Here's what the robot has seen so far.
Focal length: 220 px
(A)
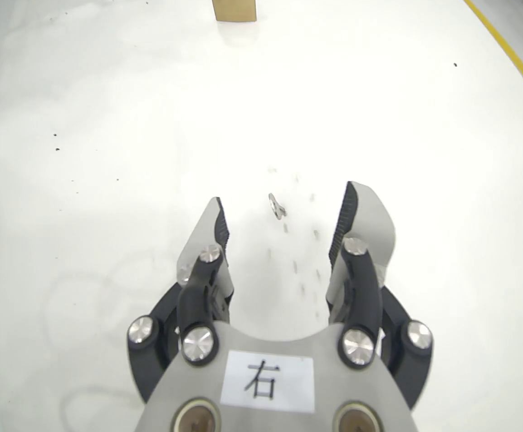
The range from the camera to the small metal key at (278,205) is 17.6 cm.
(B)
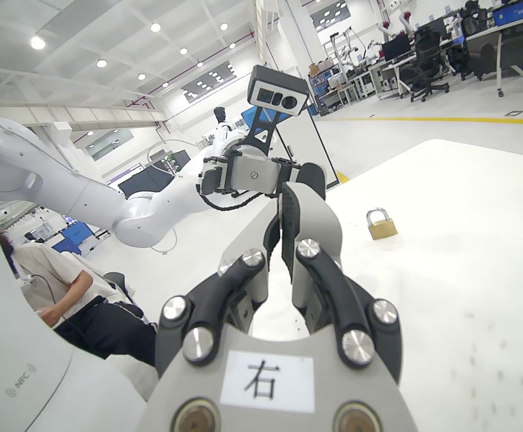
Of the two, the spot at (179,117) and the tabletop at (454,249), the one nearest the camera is the tabletop at (454,249).
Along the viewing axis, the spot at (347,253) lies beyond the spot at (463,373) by 21.9 cm.
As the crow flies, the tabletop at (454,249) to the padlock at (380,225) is 11.1 cm.
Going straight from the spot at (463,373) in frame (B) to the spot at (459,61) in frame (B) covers 505.8 cm.
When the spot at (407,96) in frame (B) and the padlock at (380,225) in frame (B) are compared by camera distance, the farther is the spot at (407,96) in frame (B).
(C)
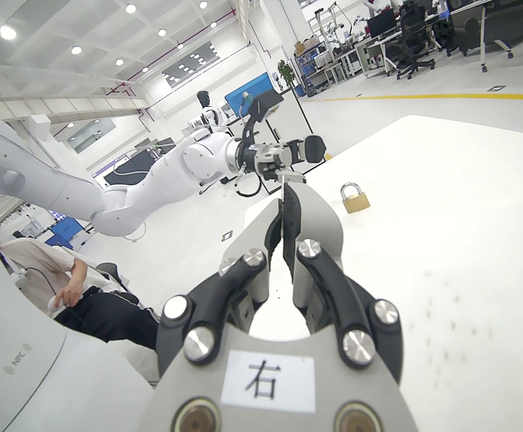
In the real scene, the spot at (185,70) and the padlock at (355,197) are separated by 667.5 cm, point to point.
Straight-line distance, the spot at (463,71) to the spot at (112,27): 569.2 cm.
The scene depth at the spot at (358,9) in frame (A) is 21.6 cm.
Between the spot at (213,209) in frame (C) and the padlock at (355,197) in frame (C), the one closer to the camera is the padlock at (355,197) in frame (C).
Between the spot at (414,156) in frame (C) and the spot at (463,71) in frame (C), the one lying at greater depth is the spot at (463,71) in frame (C).
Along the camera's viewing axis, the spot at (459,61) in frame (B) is 308.0 cm out.
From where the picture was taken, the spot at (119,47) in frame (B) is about 372.3 cm away.
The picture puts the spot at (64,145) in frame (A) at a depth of 20.1 cm.
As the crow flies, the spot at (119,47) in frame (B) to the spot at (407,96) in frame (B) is 558.7 cm.
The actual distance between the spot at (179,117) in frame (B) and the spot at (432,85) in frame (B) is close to 575.4 cm.
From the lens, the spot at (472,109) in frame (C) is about 167.5 cm away.
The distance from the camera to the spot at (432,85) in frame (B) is 353.9 cm.
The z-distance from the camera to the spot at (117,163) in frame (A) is 19.3 cm.
